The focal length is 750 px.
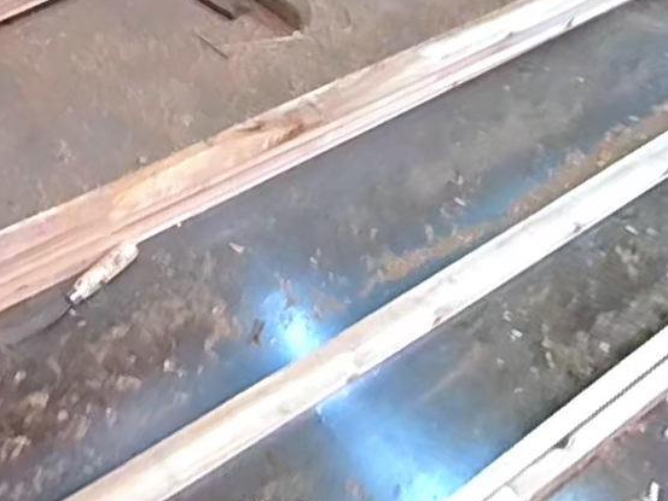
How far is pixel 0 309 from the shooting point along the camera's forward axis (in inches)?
31.39

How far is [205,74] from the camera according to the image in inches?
89.26

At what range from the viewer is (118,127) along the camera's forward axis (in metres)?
2.092

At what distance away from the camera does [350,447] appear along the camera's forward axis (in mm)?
747

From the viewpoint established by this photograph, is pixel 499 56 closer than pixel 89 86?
Yes

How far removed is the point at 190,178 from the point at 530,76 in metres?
0.565

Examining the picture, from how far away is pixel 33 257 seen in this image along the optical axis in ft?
2.564

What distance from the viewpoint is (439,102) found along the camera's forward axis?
42.93 inches

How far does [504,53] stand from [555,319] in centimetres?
44.7

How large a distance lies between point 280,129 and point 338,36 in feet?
5.408

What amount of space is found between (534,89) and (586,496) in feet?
1.957

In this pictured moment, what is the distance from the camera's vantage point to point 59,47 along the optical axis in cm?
231.1

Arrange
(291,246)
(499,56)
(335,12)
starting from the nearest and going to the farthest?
1. (291,246)
2. (499,56)
3. (335,12)

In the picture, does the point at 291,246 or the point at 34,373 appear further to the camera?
the point at 291,246

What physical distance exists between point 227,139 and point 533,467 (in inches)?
18.46

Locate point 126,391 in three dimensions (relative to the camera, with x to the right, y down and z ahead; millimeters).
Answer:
(-214, 145, 765)

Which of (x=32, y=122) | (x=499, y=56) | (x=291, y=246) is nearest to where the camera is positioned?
(x=291, y=246)

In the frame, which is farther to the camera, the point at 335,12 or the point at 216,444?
the point at 335,12

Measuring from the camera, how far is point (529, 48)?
1169 millimetres

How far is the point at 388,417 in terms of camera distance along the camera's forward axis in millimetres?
768

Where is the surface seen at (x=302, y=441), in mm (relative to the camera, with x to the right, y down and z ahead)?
(-33, 181, 745)

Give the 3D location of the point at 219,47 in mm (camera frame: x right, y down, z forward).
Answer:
(-371, -660, 2354)

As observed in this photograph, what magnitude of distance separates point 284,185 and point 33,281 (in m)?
0.332
